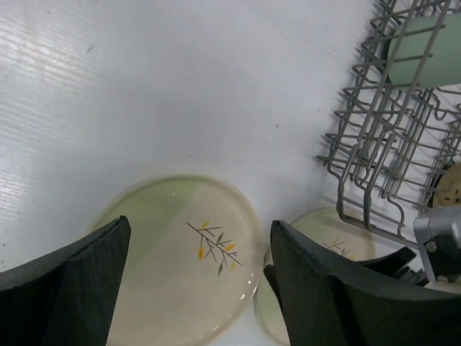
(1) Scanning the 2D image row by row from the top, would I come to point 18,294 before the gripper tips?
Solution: No.
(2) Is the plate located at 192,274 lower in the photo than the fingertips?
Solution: Yes.
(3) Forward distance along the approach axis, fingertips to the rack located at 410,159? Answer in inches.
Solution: 9.9in.
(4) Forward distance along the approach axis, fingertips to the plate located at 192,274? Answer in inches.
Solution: 2.5in.
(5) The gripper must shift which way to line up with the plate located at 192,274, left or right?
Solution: Left.
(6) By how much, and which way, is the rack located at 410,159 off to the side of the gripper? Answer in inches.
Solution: Right 12.1in.
